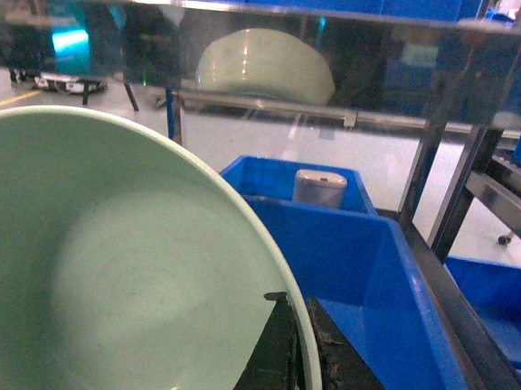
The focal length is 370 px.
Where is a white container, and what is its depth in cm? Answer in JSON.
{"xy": [319, 188], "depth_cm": 88.1}
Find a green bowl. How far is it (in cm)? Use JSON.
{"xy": [103, 289], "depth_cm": 12.3}
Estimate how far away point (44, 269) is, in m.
0.123
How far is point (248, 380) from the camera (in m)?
0.068
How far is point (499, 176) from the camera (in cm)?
80.9
